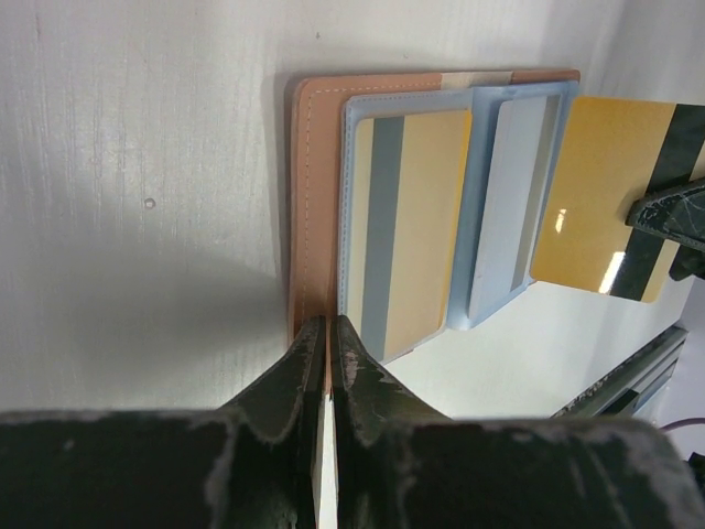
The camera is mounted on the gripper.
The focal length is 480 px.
To line the gripper up with the gold credit card at (x=642, y=146), it needs to move 13 cm right.
Along the tool axis, the gold credit card at (x=642, y=146) sits beyond the tool tip by 8 cm.
